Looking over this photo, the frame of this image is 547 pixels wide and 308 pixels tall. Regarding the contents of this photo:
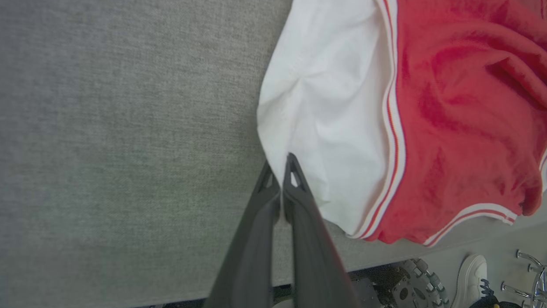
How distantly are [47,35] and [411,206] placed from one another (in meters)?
0.230

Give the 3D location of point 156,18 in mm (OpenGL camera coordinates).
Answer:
(-54, 62, -93)

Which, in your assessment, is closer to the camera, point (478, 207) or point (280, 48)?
point (280, 48)

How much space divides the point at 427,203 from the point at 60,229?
0.227m

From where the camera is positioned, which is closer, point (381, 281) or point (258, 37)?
point (258, 37)

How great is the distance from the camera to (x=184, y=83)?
10.1 centimetres

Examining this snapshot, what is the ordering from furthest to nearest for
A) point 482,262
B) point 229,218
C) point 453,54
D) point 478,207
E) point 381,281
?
point 482,262
point 381,281
point 478,207
point 453,54
point 229,218

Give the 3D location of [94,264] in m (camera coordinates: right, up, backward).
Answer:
(-0.089, -0.055, -0.104)

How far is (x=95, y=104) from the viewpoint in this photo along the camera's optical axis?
9.0 centimetres

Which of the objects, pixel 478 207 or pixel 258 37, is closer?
pixel 258 37

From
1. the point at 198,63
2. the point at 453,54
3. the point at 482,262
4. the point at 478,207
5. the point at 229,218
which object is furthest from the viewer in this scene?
the point at 482,262

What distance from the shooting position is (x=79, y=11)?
83 mm

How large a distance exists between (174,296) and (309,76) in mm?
149

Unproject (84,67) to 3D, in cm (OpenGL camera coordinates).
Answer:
(-8.1, 3.7, -8.7)

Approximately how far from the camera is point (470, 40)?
0.511 ft

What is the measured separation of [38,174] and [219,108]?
0.084 m

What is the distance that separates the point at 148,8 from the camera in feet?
0.299

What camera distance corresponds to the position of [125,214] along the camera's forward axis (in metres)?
0.103

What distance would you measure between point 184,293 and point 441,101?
210 mm

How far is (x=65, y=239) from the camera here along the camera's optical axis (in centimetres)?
9.7

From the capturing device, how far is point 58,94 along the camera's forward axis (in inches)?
3.35

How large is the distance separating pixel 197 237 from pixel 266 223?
2.60 inches

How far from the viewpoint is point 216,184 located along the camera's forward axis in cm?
11.5
